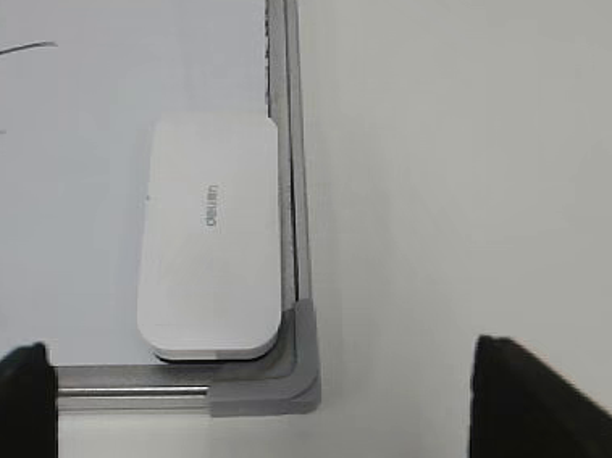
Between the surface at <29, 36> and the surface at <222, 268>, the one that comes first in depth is the surface at <222, 268>.
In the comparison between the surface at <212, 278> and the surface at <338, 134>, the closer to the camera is the surface at <212, 278>.
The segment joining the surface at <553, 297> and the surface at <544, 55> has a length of 158 millimeters.
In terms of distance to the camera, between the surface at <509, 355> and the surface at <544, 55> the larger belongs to the surface at <544, 55>.
